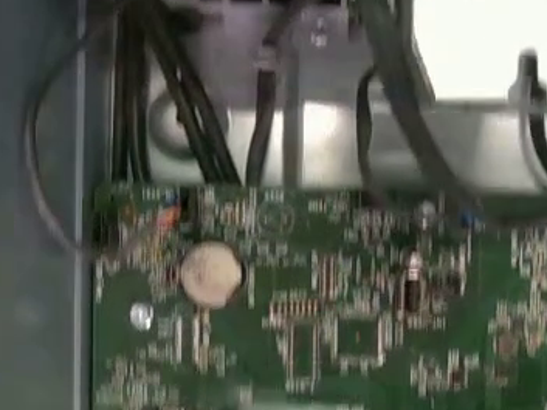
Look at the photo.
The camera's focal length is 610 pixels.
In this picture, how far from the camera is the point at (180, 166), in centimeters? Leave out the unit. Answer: 23.1
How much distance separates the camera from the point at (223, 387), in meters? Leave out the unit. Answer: 0.207
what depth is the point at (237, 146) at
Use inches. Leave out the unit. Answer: 9.0
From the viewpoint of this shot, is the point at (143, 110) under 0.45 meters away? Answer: Yes.
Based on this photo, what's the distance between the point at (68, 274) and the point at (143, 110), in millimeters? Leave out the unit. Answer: 66
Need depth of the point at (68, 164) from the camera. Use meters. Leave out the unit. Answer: 0.205
